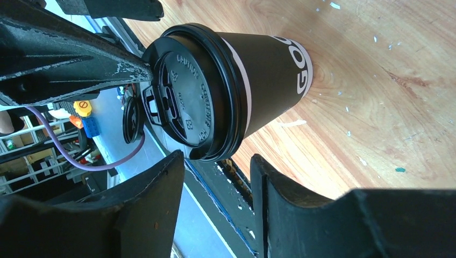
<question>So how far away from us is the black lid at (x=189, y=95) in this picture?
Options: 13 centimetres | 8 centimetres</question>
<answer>13 centimetres</answer>
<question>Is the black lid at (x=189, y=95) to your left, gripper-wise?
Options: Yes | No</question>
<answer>Yes</answer>
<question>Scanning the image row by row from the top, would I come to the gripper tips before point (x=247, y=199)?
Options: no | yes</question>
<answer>yes</answer>
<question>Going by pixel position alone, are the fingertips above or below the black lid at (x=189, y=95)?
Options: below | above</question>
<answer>below</answer>
